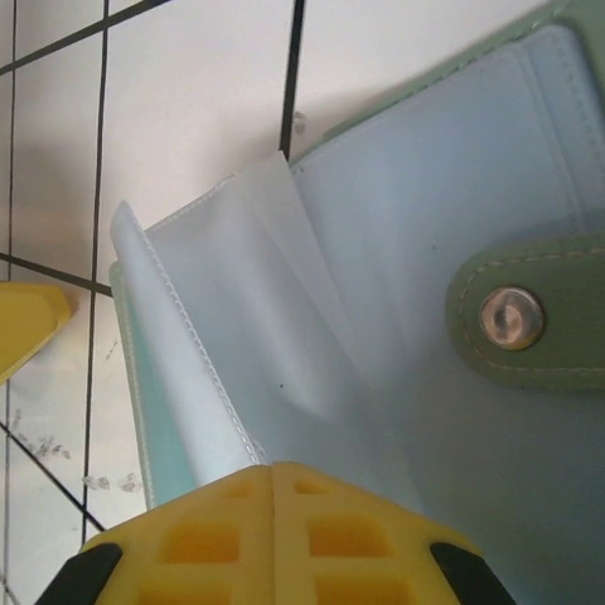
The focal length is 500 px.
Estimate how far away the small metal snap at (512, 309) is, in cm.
8.2
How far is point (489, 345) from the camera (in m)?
0.086
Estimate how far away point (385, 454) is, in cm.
10.4
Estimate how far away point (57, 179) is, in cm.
22.3
